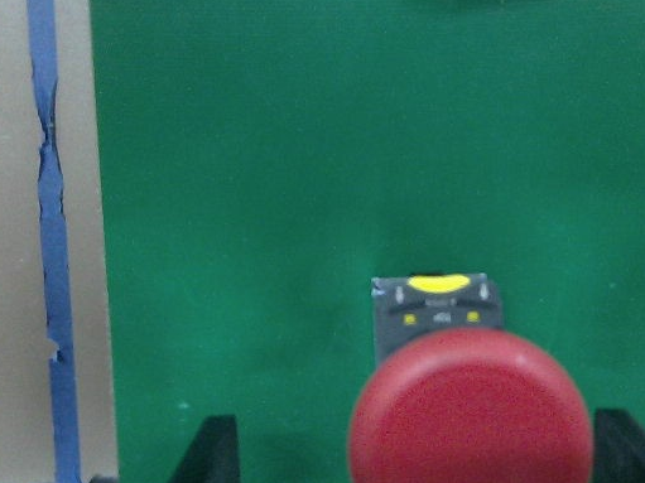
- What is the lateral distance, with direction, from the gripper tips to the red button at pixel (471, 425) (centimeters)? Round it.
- 1 centimeter to the right, approximately.
